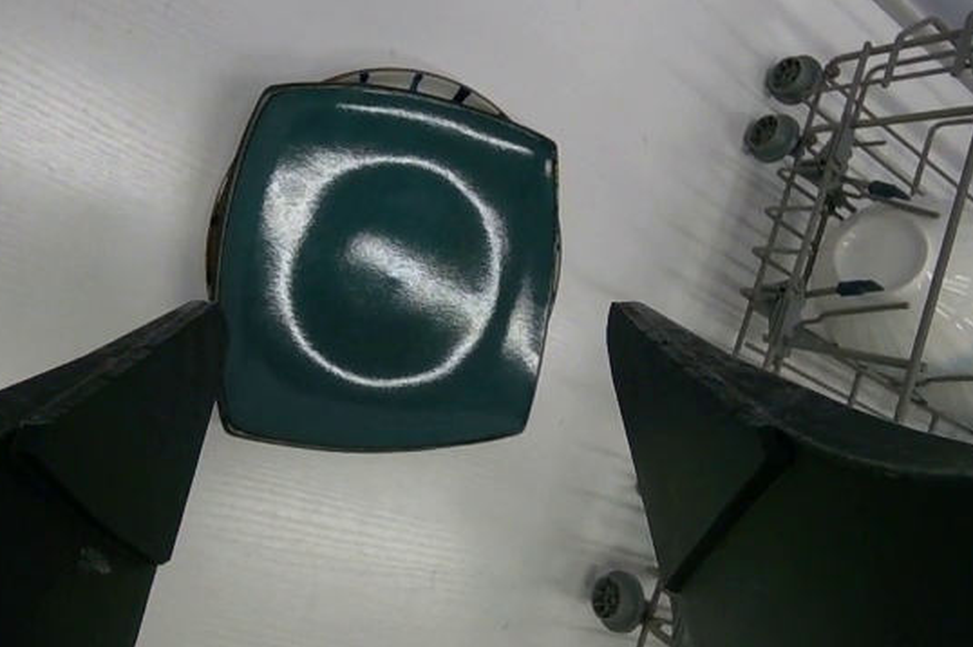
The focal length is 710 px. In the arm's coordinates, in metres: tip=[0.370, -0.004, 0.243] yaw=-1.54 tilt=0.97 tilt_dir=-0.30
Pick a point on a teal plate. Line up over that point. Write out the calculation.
Teal plate: pixel (382, 273)
Where the gripper would land: (246, 274)
Gap right in the picture ≈ 0.067 m
Gap up in the picture ≈ -0.002 m
Picture right, in the arm's axes = (cos(yaw), sin(yaw)) = (cos(-1.54), sin(-1.54)) = (0.031, -1.000)
Picture up, in the arm's axes = (-sin(yaw), cos(yaw)) = (1.000, 0.031)
Move = gap right * picture right + gap up * picture up = 0.067 * (0.031, -1.000) + (-0.002) * (1.000, 0.031) = (0.000, -0.067) m
Target = tip + move = (0.370, -0.004) + (0.000, -0.067) = (0.370, -0.071) m
Length of the move = sqrt(0.000^2 + (-0.067)^2) = 0.067 m
Lined up to begin with (within 0.02 m)? 0.067 >= 0.02, so no
